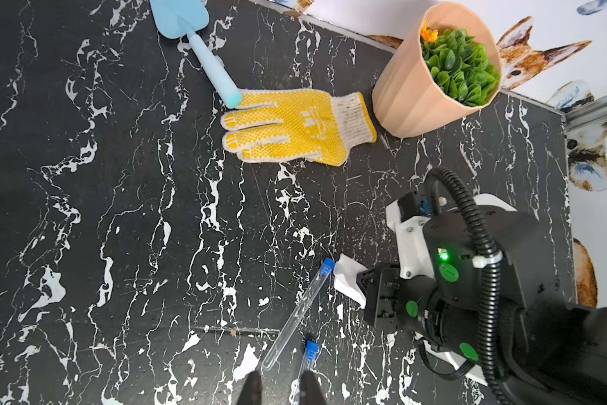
Query: Which sits closer to the frame's left border: the light-blue trowel or the yellow glove?
Result: The light-blue trowel
Query: If the frame were rotated by two half-turns, where would the light-blue trowel sit relative to the yellow glove, left or right?
Result: Left
